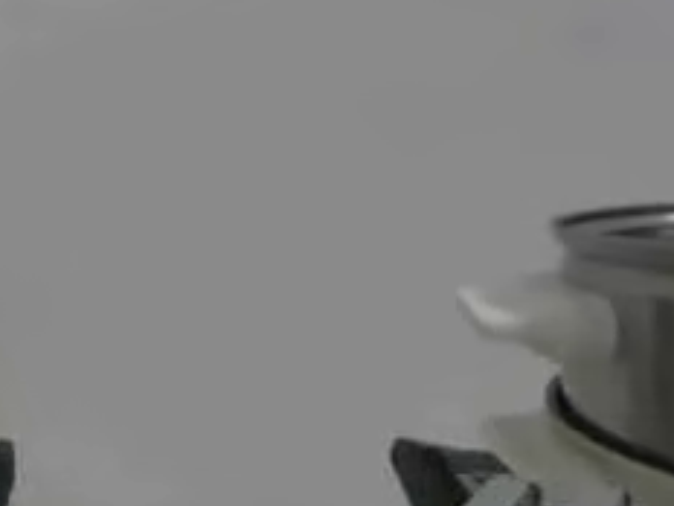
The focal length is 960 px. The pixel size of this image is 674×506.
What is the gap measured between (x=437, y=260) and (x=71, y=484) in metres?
0.303

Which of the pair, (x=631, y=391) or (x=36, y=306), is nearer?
(x=631, y=391)

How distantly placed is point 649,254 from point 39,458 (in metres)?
0.481

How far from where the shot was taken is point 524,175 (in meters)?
0.669

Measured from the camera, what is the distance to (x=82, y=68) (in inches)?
25.59

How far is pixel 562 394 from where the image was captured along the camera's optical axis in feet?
1.313

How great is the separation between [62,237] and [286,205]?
0.160 metres

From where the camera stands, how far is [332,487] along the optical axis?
26.75 inches

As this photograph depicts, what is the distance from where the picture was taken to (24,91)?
64.9 centimetres

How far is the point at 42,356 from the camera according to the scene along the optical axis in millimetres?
663

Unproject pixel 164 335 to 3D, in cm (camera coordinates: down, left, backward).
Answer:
(5.9, 12.3, -66.6)

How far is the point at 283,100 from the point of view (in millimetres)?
658

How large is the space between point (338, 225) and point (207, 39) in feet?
0.513

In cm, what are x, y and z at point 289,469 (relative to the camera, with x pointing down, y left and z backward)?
(15.1, 3.6, -67.7)

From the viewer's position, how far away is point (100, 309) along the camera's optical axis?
2.174ft

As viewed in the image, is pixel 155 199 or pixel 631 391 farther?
pixel 155 199

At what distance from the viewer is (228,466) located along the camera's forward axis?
675 mm

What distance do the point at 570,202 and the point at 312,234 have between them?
17.1 cm

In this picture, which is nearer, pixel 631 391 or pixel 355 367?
pixel 631 391

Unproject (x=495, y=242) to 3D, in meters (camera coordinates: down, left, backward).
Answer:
(-0.007, -0.102, -0.671)

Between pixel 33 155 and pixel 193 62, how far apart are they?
0.131 metres
